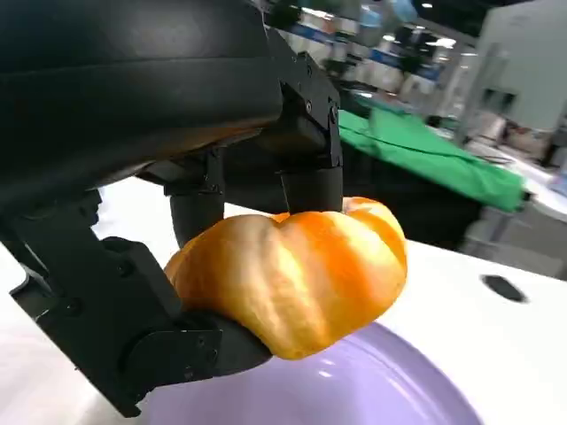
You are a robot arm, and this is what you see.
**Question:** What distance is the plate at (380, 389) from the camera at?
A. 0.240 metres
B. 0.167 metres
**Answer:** A. 0.240 metres

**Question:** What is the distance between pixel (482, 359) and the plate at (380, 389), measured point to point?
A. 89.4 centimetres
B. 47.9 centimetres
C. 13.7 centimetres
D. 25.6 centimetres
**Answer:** C. 13.7 centimetres

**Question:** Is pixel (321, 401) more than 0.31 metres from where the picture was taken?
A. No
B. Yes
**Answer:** A. No

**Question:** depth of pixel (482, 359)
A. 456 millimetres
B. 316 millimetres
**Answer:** B. 316 millimetres

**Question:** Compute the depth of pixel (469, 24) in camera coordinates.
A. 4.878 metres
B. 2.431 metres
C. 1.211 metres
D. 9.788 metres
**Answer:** A. 4.878 metres

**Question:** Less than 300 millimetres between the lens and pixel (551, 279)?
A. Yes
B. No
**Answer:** B. No

